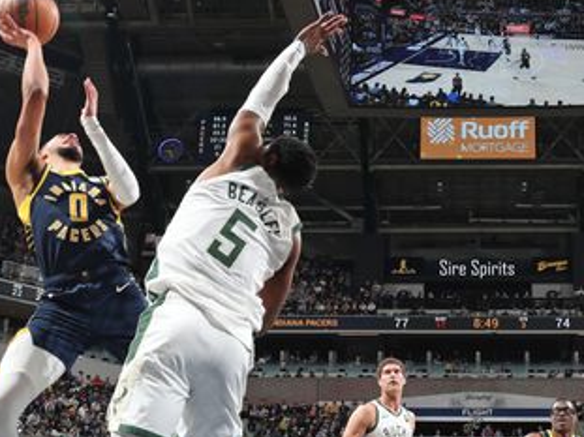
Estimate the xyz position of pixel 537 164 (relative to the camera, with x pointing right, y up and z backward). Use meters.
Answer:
(7.59, 1.68, -33.35)

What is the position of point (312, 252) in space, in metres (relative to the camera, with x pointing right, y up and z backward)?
(0.83, -1.29, -42.13)

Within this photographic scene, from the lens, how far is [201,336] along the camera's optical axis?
423 cm

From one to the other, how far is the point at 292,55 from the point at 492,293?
35918 mm

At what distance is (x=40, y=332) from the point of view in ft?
18.0

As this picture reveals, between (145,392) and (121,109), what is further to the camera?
(121,109)

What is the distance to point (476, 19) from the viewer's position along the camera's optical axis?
24.4m

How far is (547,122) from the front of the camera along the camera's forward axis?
3447 cm

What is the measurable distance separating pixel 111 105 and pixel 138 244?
577 centimetres

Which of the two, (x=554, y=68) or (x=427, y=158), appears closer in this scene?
(x=554, y=68)

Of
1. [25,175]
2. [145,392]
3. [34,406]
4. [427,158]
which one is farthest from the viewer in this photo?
[34,406]

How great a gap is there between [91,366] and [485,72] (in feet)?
69.8

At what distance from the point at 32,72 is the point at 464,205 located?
34.3 meters

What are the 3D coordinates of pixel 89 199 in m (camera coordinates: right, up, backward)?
(-1.03, 0.10, -5.87)

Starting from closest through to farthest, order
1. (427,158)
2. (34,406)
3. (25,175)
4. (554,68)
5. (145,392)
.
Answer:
(145,392) < (25,175) < (554,68) < (427,158) < (34,406)

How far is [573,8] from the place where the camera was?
2423 cm

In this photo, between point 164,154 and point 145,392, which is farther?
point 164,154

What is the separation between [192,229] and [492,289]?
36.6 meters

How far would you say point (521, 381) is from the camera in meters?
38.0

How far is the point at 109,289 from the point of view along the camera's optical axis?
5.77m

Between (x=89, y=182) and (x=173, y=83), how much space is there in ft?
104

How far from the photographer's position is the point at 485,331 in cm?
3744

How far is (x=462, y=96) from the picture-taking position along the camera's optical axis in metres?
23.7
